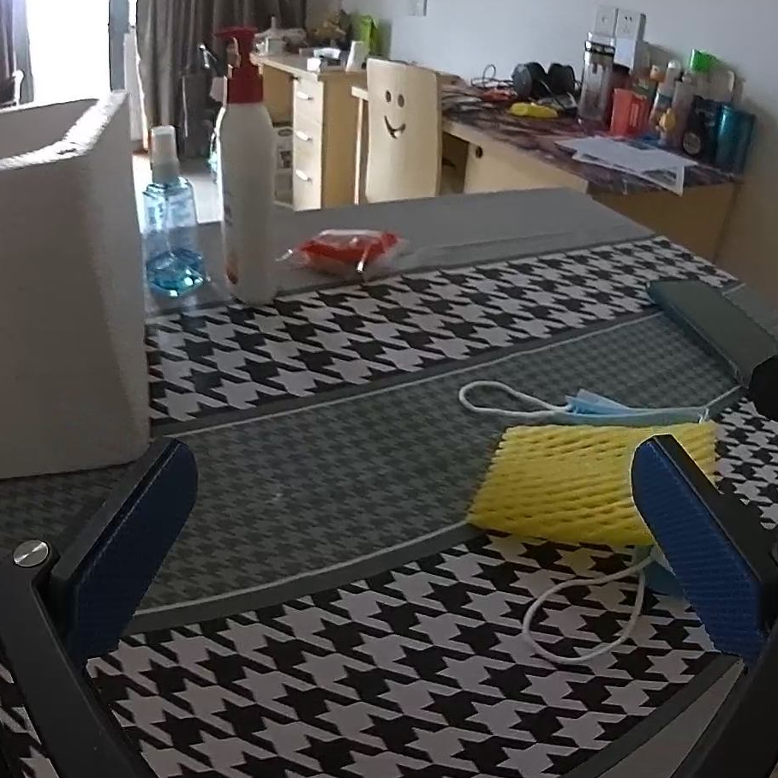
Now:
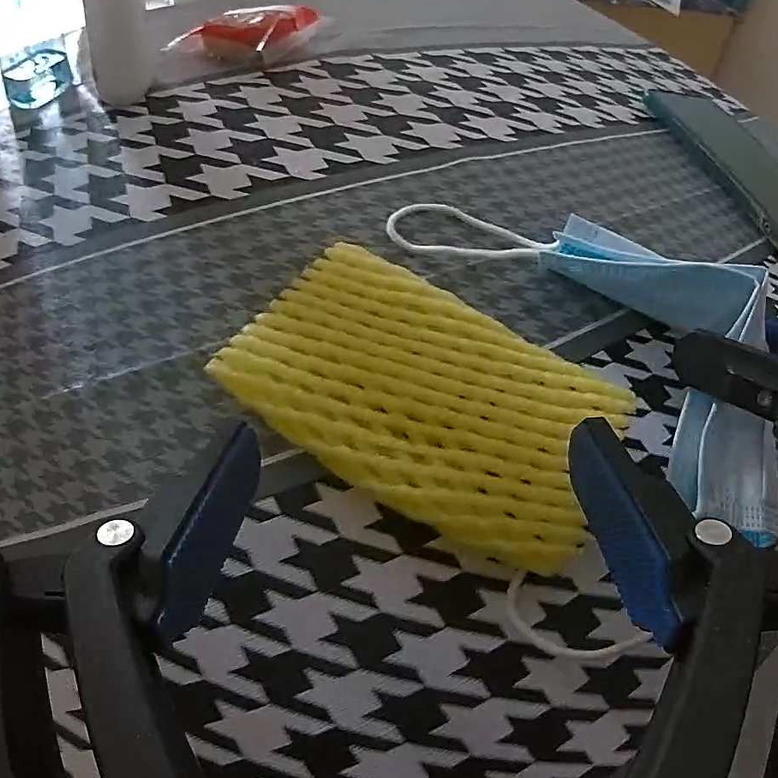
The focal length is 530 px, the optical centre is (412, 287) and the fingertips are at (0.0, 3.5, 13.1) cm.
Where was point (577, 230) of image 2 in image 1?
[584, 397]
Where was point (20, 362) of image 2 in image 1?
[220, 484]
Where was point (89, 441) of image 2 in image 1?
[286, 533]
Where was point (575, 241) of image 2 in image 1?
[583, 404]
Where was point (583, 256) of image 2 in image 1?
[586, 414]
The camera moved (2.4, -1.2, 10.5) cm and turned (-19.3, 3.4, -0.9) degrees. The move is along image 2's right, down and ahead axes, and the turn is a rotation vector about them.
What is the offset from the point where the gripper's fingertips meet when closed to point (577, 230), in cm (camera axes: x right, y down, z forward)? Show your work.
In image 1: (584, 397)
Lens distortion: too large to triangulate
Depth by eye ≈ 19.4 cm
Right of the camera ≈ 6.3 cm
Down from the camera ≈ -2.2 cm
Offset = (right, down, depth) - fingertips = (6.3, -2.2, 19.4) - (0.0, 3.5, 13.1) = (6.3, -5.7, 6.3) cm
Between the fingers? no
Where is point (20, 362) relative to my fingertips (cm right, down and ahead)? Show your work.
In image 1: (220, 484)
Lens distortion: too large to triangulate
Depth by eye ≈ 14.1 cm
Right of the camera ≈ -13.2 cm
Down from the camera ≈ 2.5 cm
Offset = (right, down, depth) - fingertips = (-13.2, 2.5, 14.1) - (0.0, 3.5, 13.1) = (-13.2, -1.0, 1.0) cm
Between the fingers? no
